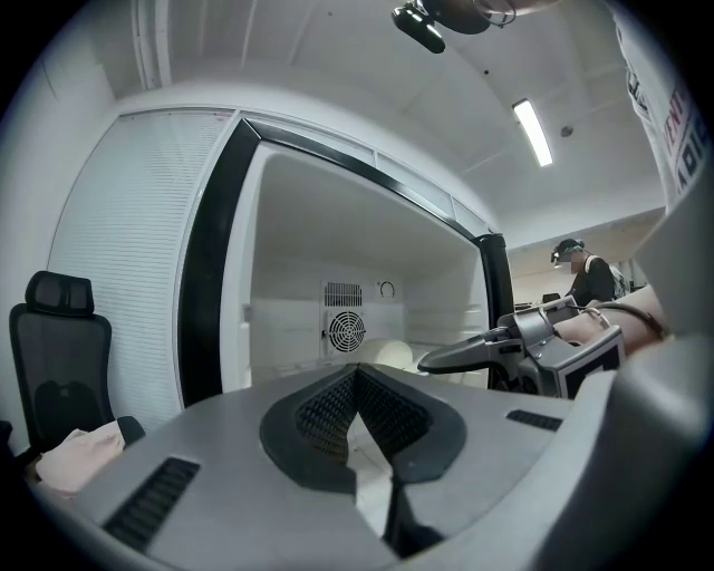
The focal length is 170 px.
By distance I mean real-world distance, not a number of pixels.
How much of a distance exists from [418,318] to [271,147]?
391 millimetres

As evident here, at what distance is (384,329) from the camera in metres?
0.373

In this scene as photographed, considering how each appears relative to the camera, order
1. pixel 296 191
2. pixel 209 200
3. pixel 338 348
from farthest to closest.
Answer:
pixel 338 348, pixel 296 191, pixel 209 200

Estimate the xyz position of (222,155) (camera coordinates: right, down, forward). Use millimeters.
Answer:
(-79, -76, 69)

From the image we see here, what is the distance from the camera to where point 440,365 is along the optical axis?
14.8cm

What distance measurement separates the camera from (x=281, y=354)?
24.8 centimetres

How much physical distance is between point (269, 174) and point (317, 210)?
5.7 cm

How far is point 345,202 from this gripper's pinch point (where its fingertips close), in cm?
13.4

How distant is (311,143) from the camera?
0.340 feet

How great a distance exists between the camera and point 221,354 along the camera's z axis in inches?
2.42

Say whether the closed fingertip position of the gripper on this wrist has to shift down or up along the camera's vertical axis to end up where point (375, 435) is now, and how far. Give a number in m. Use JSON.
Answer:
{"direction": "down", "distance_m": 0.040}

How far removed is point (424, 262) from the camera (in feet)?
1.076

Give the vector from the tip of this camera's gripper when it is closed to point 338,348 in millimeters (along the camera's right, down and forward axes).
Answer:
(-40, 67, 188)

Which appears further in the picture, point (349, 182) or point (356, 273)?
point (356, 273)

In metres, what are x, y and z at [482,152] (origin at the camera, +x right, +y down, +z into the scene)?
(1.856, -1.933, 1.740)

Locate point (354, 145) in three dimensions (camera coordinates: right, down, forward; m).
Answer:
(-0.014, -1.055, 1.072)

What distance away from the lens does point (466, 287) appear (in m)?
0.287

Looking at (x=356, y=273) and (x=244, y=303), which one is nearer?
(x=244, y=303)

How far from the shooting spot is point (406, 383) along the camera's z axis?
0.251 ft

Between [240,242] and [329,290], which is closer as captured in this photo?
[240,242]

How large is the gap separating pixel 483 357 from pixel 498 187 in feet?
11.954

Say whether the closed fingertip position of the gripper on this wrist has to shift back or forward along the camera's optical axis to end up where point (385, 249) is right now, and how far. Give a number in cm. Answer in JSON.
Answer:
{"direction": "forward", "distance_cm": 15.3}

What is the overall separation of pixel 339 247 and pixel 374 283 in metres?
0.158

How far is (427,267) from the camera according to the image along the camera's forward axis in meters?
0.349

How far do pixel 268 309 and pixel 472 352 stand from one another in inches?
10.95

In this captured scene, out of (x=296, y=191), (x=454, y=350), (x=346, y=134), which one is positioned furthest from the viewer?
(x=346, y=134)

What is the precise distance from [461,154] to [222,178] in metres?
3.077
